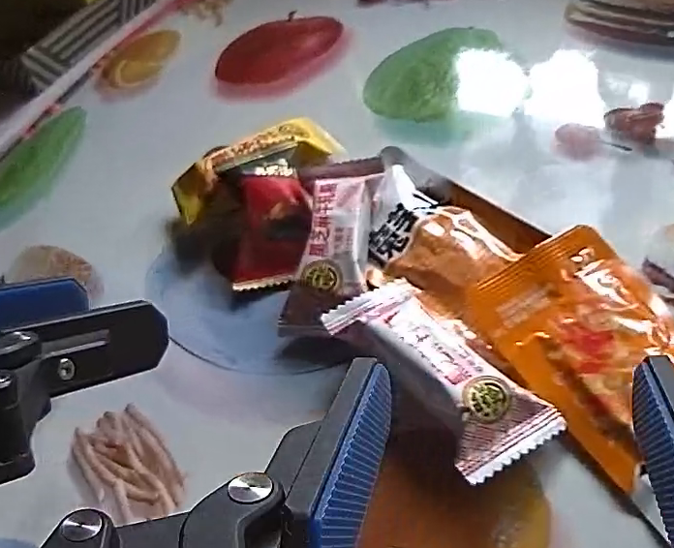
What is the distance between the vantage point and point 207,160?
0.859 feet

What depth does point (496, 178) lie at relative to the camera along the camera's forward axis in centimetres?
23.3

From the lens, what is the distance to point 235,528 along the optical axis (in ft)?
0.26

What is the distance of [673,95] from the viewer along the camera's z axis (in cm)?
23.7

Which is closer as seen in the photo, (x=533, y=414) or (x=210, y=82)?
(x=533, y=414)

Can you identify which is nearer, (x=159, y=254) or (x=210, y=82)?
(x=159, y=254)

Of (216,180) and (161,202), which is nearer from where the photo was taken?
(216,180)

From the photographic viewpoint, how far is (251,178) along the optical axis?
9.15 inches

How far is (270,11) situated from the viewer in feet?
1.30

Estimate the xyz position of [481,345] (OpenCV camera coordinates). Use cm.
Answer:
(4.5, 2.3, 18.3)

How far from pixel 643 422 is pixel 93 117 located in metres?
0.36

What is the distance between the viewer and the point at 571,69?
268mm

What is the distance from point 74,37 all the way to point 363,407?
0.46 meters

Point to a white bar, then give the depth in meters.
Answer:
(455,381), 0.160 meters

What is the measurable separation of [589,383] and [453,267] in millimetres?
63

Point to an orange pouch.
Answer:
[587, 343]

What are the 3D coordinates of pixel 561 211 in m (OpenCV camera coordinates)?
(0.084, -0.023, 0.213)

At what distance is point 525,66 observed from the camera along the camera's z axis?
0.28 m

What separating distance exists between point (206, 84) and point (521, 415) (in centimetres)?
27.7
